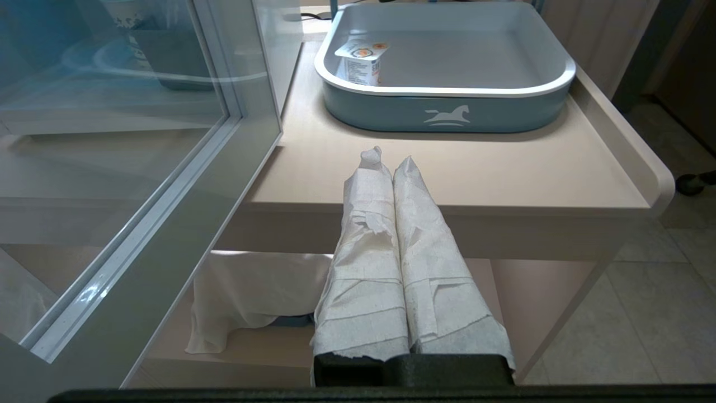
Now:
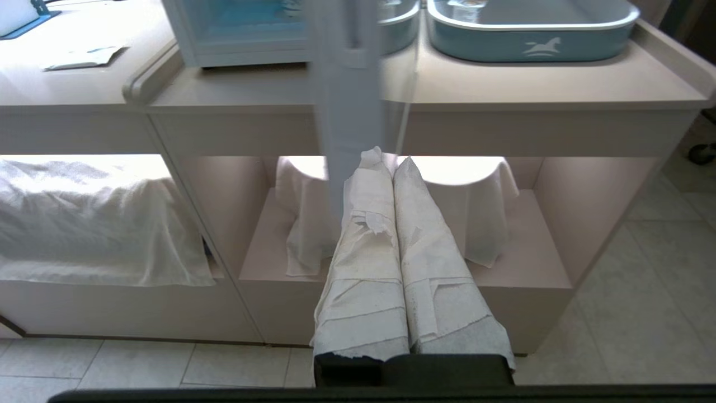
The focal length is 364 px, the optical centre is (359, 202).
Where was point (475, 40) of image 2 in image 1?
[363, 105]
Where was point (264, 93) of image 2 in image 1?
[80, 178]
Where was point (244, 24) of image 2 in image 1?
[79, 79]
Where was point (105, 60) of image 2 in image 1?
out of view
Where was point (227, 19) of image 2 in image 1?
[63, 70]
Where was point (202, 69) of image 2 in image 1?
[28, 137]
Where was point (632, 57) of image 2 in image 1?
[566, 128]
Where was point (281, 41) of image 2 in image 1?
[109, 107]
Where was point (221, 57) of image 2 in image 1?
[40, 125]
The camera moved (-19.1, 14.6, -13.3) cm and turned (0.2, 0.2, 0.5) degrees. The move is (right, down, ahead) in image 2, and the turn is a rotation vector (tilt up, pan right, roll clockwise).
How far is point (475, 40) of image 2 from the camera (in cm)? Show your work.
Match in image 1: (363, 105)
Lens distortion: small
Without the rotation = (363, 105) rotated by (-0.2, -0.2, -0.5) degrees = (361, 106)
Parallax in x = 361 - 475 = -114 px
Pixels from centre = 361 - 359 = 2 px
Depth = (focal length * move right - pixels from centre * move ahead) / parallax = (364 * (-19.1) - 2 * (-13.3)) / (-114) = (-6952.4 - (-26.6)) / (-114) = -6925.8 / (-114) = 60.8 cm
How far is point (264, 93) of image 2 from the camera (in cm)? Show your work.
Match in image 1: (80, 178)
Lens distortion: small
Without the rotation = (80, 178) rotated by (-0.2, -0.2, -0.5) degrees = (78, 182)
Parallax in x = 78 - 264 = -186 px
Pixels from centre = 78 - 359 = -281 px
Depth = (focal length * move right - pixels from centre * move ahead) / parallax = (364 * (-19.1) - (-281) * (-13.3)) / (-186) = (-6952.4 - 3737.3) / (-186) = -10689.7 / (-186) = 57.5 cm
